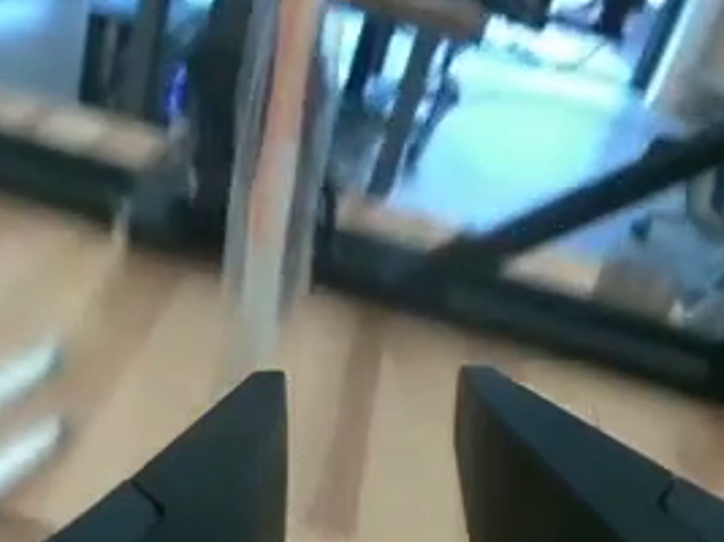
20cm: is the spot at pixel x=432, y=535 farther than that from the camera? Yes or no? yes
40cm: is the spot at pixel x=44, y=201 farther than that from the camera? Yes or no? yes
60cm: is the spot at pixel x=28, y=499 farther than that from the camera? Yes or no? no
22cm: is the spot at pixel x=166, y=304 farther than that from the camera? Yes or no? yes
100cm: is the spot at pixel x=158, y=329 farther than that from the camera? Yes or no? no
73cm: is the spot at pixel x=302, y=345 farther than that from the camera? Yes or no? no
